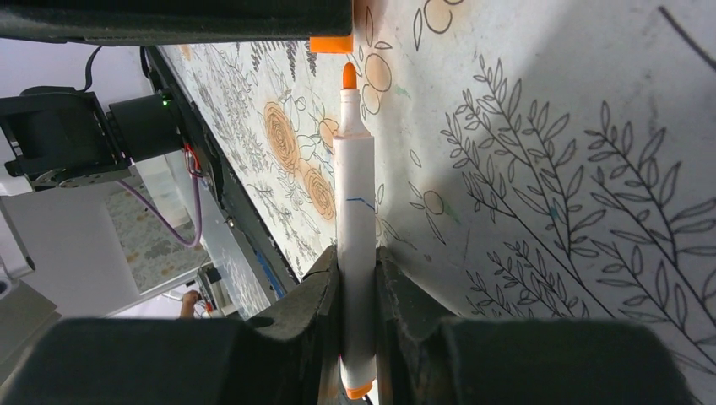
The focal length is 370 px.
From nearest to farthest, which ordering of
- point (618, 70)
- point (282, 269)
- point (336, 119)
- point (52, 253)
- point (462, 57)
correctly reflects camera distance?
1. point (618, 70)
2. point (462, 57)
3. point (336, 119)
4. point (282, 269)
5. point (52, 253)

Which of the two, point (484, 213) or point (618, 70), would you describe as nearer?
point (618, 70)

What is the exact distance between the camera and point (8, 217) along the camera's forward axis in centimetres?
62.8

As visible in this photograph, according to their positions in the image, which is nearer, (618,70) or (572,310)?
(618,70)

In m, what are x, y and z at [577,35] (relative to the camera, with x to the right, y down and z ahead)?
(0.038, -0.030, 0.063)

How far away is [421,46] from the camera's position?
0.09 m

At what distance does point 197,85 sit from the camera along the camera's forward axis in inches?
12.25

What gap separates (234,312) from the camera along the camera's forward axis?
76.7cm

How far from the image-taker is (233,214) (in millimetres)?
381

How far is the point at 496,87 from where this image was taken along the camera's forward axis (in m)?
0.08

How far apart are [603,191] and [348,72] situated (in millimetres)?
72

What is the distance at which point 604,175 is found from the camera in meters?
0.07

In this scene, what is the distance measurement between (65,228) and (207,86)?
2.46 meters

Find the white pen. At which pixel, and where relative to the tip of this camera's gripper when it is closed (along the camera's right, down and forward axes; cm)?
(355, 186), offset (-0.1, -2.4, -4.5)

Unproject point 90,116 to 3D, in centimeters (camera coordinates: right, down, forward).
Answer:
(-25.2, -8.4, 33.7)

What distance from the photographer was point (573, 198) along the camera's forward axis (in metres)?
0.07

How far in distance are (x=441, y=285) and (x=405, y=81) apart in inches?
2.68

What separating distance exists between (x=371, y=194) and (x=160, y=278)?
2.32m
